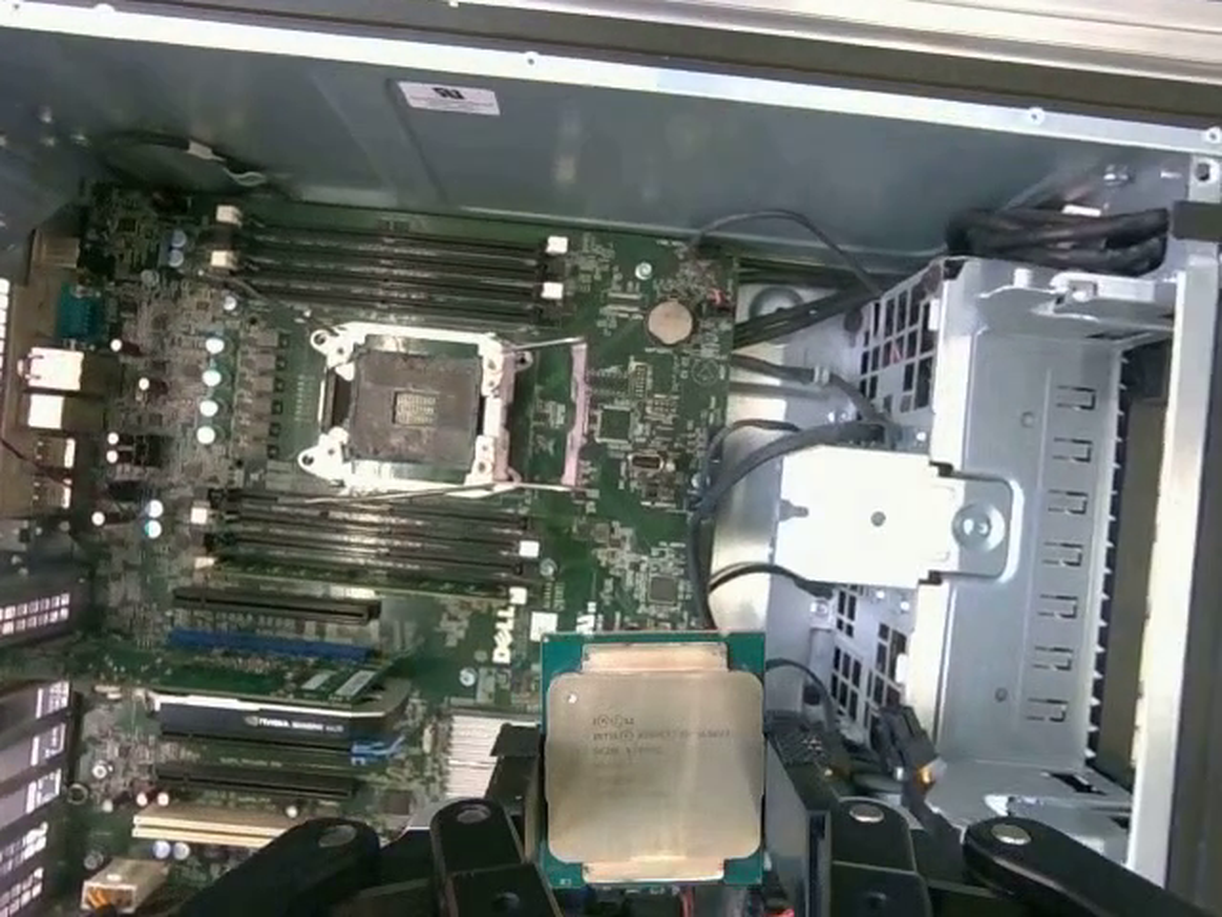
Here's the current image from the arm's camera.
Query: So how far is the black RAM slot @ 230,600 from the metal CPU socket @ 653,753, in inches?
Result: 10.5 inches
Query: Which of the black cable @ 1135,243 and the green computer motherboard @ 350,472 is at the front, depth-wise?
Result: the black cable
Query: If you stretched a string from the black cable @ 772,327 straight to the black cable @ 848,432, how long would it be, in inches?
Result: 3.8 inches
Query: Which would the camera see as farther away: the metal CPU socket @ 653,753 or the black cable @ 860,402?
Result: the black cable
